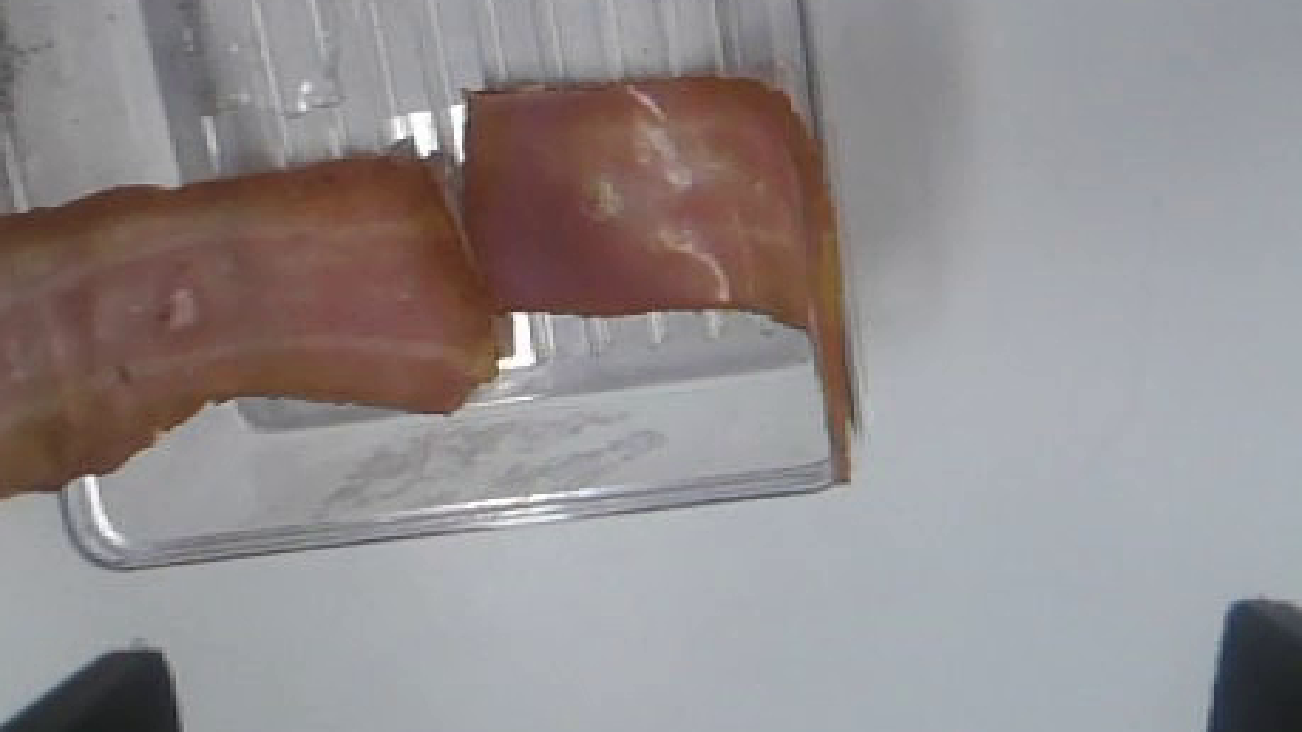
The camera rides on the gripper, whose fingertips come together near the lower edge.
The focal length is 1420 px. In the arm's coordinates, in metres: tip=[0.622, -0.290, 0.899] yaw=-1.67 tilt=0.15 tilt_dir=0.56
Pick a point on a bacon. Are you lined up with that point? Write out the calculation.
Bacon: at (4, 356)
Going straight down, the gripper lands at: (727, 333)
Offset right in the image ~ -0.109 m
Offset up in the image ~ 0.006 m
Image right, in the arm's axes = (cos(yaw), sin(yaw)) = (cos(-1.67), sin(-1.67)) = (-0.099, -0.995)
Image up, in the arm's axes = (-sin(yaw), cos(yaw)) = (0.995, -0.099)
Move = offset right * image right + offset up * image up = -0.109 * (-0.099, -0.995) + 0.006 * (0.995, -0.099) = (0.017, 0.108) m
New position = tip + move = (0.622, -0.290) + (0.017, 0.108) = (0.639, -0.182) m
Length of the move = sqrt(0.017**2 + 0.108**2) = 0.109 m
Lined up (within 0.02 m)? 0.109 >= 0.02, so no
